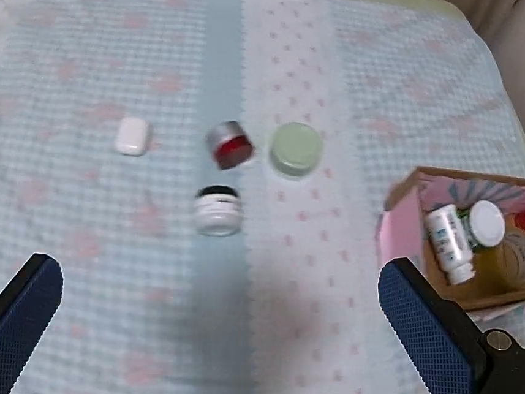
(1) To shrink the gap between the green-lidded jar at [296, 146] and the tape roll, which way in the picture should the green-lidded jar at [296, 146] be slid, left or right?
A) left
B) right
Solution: B)
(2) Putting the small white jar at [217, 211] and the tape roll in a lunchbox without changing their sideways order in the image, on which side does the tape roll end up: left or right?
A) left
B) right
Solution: B)
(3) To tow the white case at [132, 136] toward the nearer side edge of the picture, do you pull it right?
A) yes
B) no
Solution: B)
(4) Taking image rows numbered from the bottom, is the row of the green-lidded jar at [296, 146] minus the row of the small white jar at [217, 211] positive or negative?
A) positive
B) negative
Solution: A)
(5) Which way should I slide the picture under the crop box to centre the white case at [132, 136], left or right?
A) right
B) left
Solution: A)
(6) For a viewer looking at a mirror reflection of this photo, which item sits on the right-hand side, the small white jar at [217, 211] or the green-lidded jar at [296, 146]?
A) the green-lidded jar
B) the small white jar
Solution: B)
